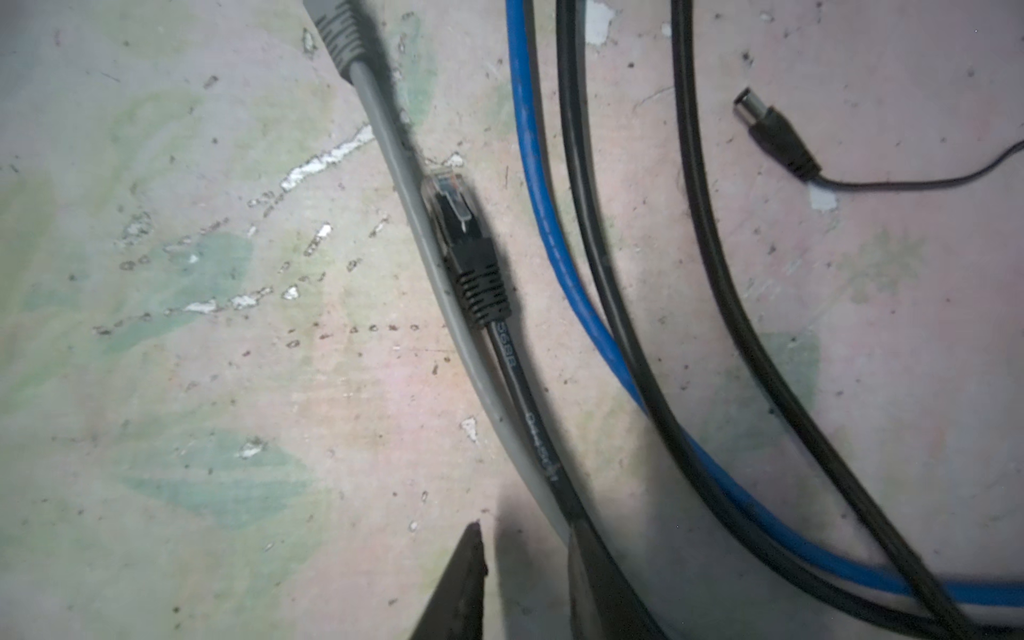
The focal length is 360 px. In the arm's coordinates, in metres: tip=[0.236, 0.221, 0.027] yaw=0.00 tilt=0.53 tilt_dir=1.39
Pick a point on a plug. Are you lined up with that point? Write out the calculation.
Plug: pixel (460, 244)
Going straight down, the gripper lands at: (511, 514)
Error right in the image ≈ -0.015 m
Error up in the image ≈ 0.075 m
Image right, in the arm's axes = (cos(yaw), sin(yaw)) = (cos(0.00), sin(0.00)) = (1.000, 0.000)
Image up, in the arm's axes = (-sin(yaw), cos(yaw)) = (0.000, 1.000)
Move = error right × image right + error up × image up = -0.015 × (1.000, 0.000) + 0.075 × (0.000, 1.000) = (-0.015, 0.075) m
Target = tip + move = (0.236, 0.221) + (-0.015, 0.075) = (0.221, 0.296) m
Length of the move = √((-0.015)² + 0.075²) = 0.076 m
Lined up (within 0.02 m)? 0.076 ≥ 0.02, so no
